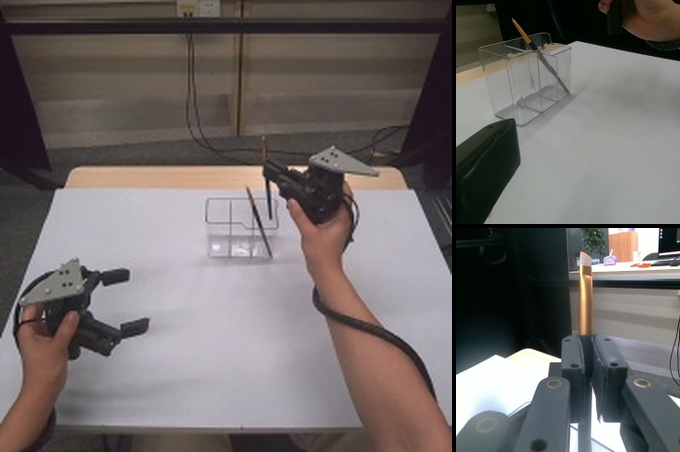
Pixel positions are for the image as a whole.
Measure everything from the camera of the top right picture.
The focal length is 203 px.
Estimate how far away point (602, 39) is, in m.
1.095
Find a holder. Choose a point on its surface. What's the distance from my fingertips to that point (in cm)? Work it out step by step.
Where the fingertips would meet: pixel (614, 125), depth ≈ 11.4 cm
Holder: pixel (525, 81), depth ≈ 26.4 cm
Ahead = object depth - fingertip depth = 26.4 - 11.4 = 15.0 cm
Right of the fingertips ≈ -10.3 cm
Down from the fingertips ≈ -4.7 cm
Total distance = √(ahead² + right² + down²) = √(15.0² + (-10.3)² + (-4.7)²) = 18.8 cm
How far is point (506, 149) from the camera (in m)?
0.076
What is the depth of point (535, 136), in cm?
27.4
